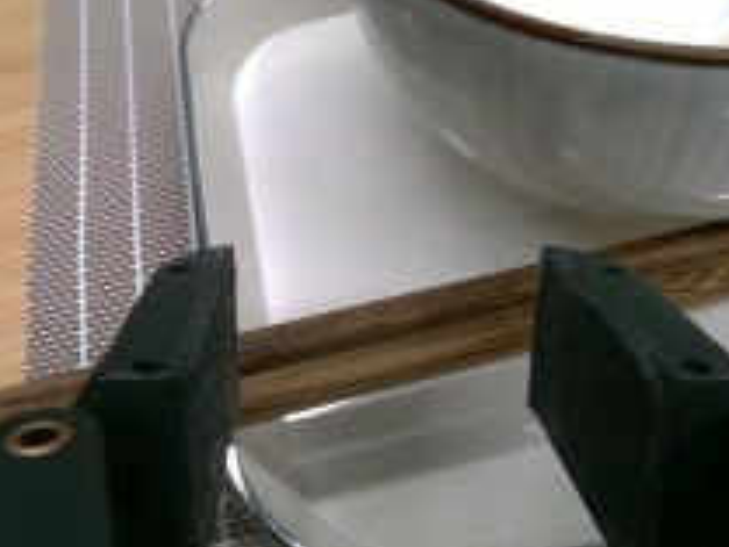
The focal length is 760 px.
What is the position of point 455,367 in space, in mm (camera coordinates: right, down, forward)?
(13, 14, 115)

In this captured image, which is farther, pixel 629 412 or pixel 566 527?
pixel 566 527

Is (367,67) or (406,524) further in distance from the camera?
(367,67)

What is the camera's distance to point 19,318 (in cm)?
16.0

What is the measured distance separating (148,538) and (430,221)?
100mm

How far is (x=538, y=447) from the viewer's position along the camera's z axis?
0.439 ft

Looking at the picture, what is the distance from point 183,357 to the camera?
0.246 ft

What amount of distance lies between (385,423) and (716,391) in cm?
7.5

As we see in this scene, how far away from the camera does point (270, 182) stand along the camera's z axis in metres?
0.17

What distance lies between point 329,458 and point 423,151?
0.07 m

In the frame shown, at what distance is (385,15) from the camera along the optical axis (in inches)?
4.38

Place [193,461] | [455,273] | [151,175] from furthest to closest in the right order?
[151,175] → [455,273] → [193,461]

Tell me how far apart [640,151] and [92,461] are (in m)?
0.08

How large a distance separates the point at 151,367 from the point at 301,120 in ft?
0.38

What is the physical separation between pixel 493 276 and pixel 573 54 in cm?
4.0

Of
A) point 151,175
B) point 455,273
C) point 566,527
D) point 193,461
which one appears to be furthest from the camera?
point 151,175

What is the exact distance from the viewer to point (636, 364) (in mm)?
75

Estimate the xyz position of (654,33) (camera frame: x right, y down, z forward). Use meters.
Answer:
(0.054, -0.045, 0.145)

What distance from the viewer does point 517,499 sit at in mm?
130

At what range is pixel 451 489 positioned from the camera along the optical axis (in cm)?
13.1

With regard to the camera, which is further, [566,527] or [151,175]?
[151,175]

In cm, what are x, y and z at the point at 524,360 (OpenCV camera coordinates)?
(2.9, 1.6, 14.2)

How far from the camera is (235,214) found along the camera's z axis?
0.528 feet
